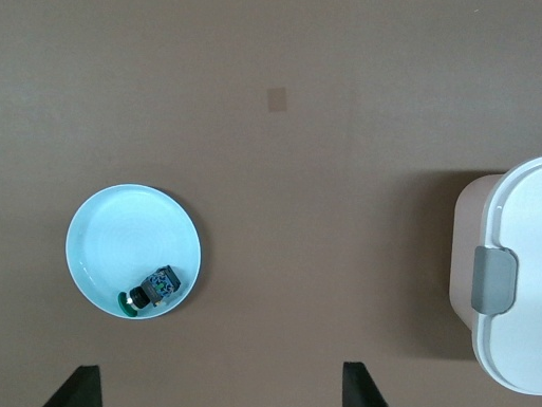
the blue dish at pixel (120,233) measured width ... 18.7 centimeters.
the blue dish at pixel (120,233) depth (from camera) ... 56.3 centimeters.
